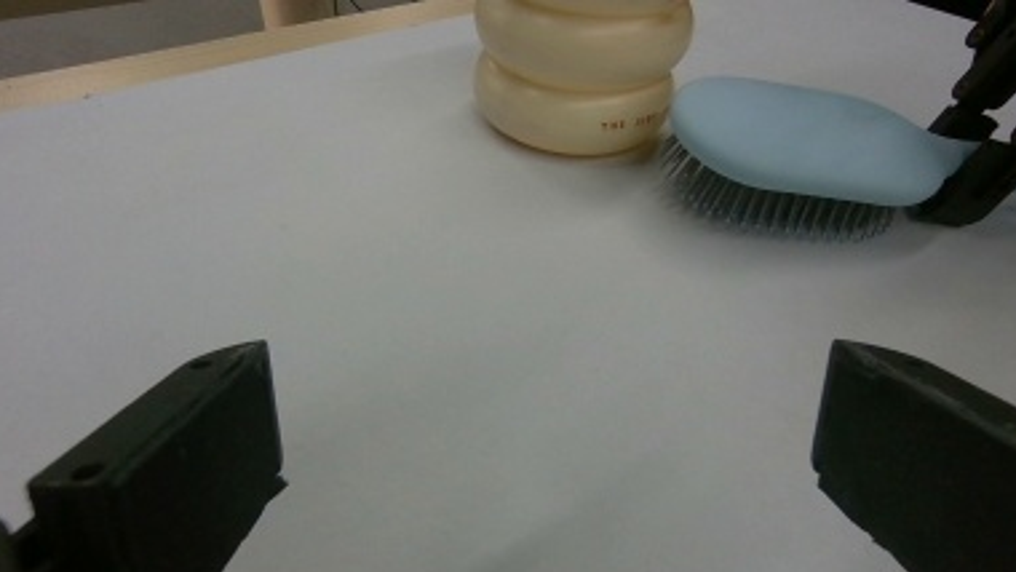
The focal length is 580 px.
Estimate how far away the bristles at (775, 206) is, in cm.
25.2
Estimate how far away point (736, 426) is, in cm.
17.8
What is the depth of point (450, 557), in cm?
14.5
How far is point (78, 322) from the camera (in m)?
0.192
